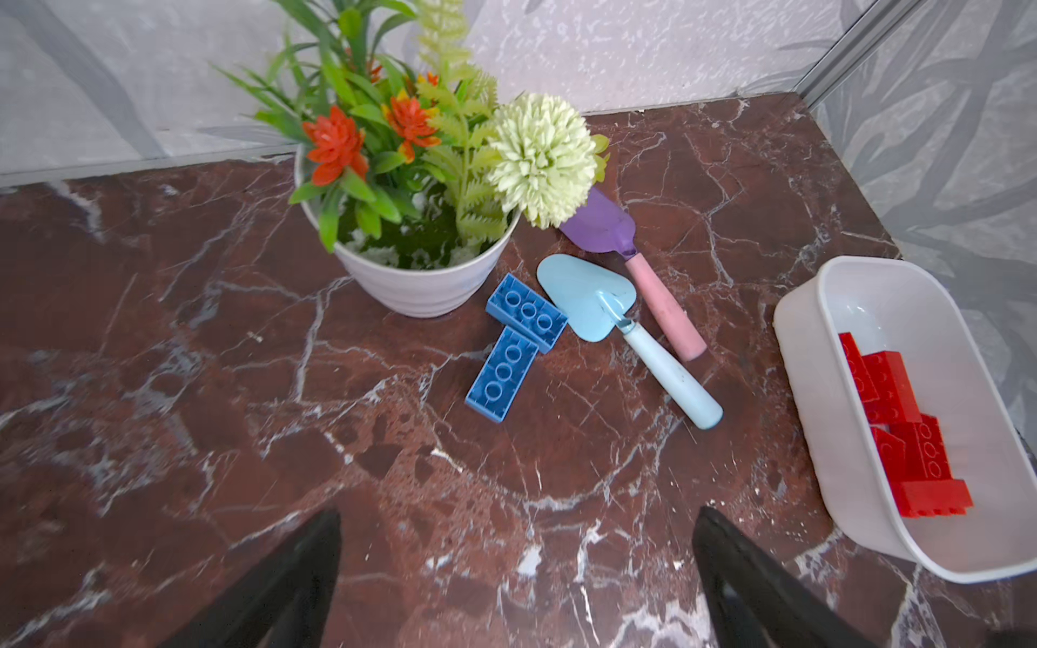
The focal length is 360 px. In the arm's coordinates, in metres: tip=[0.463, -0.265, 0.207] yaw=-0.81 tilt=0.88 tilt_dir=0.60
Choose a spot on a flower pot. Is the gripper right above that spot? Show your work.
Flower pot: pixel (427, 287)
Spot straight below the gripper: (462, 502)
Error right in the image ≈ -0.033 m
Error up in the image ≈ 0.110 m
Image right, in the arm's axes = (cos(yaw), sin(yaw)) = (cos(-0.81), sin(-0.81)) = (0.689, -0.724)
Image up, in the arm's axes = (-sin(yaw), cos(yaw)) = (0.724, 0.689)
Move = error right × image right + error up × image up = -0.033 × (0.689, -0.724) + 0.110 × (0.724, 0.689) = (0.057, 0.100) m
New position = tip + move = (0.463, -0.265) + (0.057, 0.100) = (0.520, -0.165) m
Length of the move = √(0.057² + 0.100²) = 0.115 m
Lined up (within 0.02 m)? 0.115 ≥ 0.02, so no
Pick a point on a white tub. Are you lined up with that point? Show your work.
White tub: pixel (802, 347)
Spot straight below the gripper: (462, 502)
Error right in the image ≈ 0.303 m
Error up in the image ≈ 0.119 m
Image right, in the arm's axes = (cos(yaw), sin(yaw)) = (cos(-0.81), sin(-0.81)) = (0.689, -0.724)
Image up, in the arm's axes = (-sin(yaw), cos(yaw)) = (0.724, 0.689)
Move = error right × image right + error up × image up = 0.303 × (0.689, -0.724) + 0.119 × (0.724, 0.689) = (0.295, -0.137) m
New position = tip + move = (0.463, -0.265) + (0.295, -0.137) = (0.758, -0.402) m
Length of the move = √(0.295² + (-0.137)²) = 0.325 m
Lined up (within 0.02 m)? 0.325 ≥ 0.02, so no
